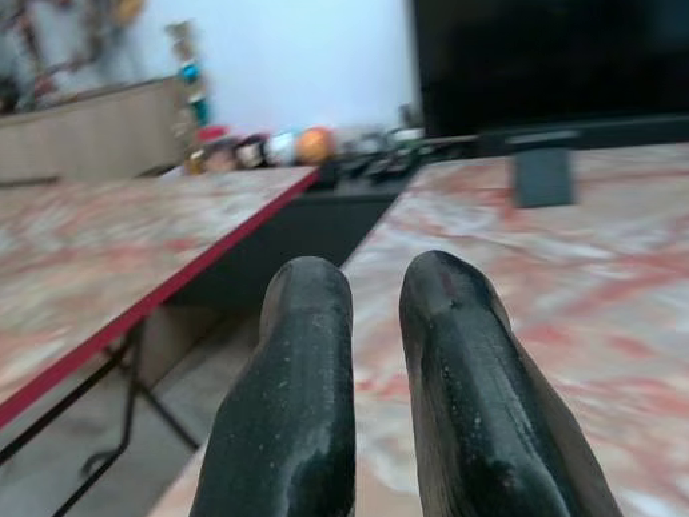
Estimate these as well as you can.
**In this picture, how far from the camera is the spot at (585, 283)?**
45.8 cm

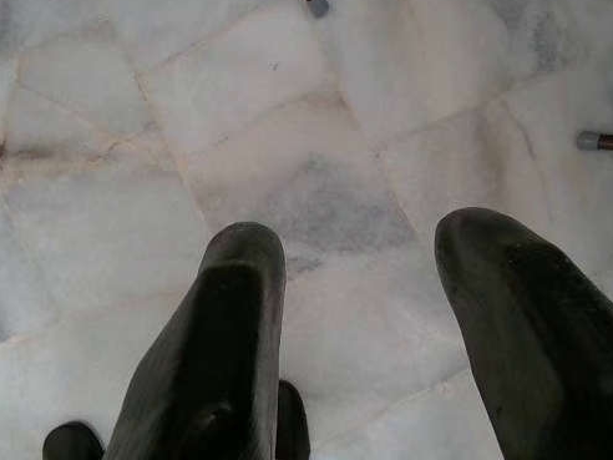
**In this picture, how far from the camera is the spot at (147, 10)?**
75.3 cm

